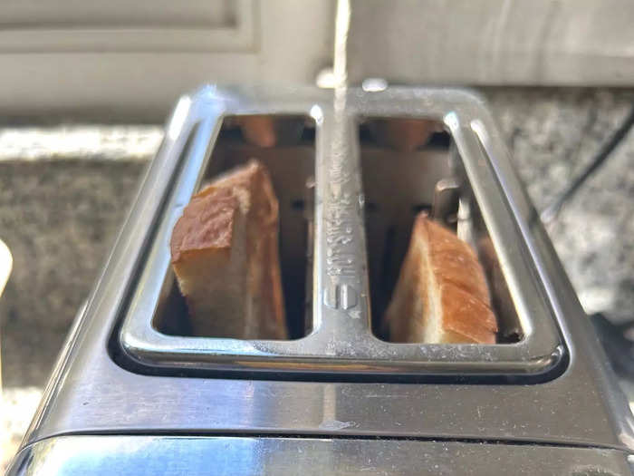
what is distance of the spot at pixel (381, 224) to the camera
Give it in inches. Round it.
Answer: 13 in
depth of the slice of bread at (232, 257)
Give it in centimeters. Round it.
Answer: 27 cm
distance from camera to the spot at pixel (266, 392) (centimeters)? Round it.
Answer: 24 cm
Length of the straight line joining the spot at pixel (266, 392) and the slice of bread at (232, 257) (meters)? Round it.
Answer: 0.05 m
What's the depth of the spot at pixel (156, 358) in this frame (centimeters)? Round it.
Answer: 24 cm
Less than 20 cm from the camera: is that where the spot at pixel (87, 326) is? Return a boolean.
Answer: False
